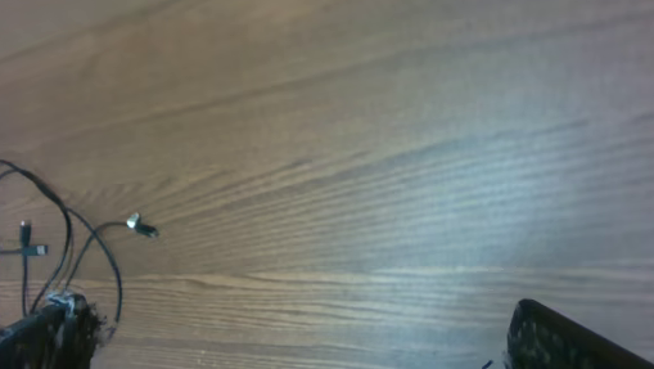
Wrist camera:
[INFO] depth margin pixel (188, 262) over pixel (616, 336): 15.2 cm
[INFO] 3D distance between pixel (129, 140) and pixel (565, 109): 51.4 cm
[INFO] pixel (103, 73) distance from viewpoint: 59.4 cm
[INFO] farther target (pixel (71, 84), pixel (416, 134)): pixel (71, 84)
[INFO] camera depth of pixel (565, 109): 37.2 cm
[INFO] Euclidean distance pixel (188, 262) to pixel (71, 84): 36.0 cm
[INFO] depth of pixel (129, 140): 55.4 cm
